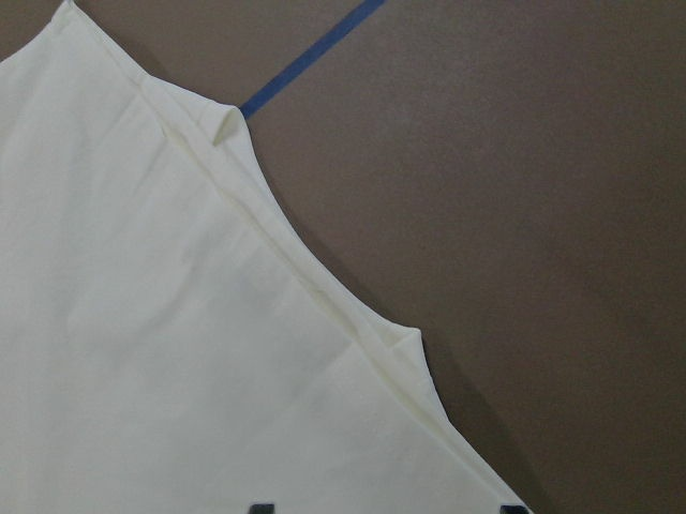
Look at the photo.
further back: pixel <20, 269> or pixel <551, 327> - pixel <20, 269>
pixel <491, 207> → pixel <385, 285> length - 6.2 centimeters
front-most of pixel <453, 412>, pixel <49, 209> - pixel <453, 412>
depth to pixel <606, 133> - 22.2 centimeters
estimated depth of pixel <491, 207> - 23.2 centimeters
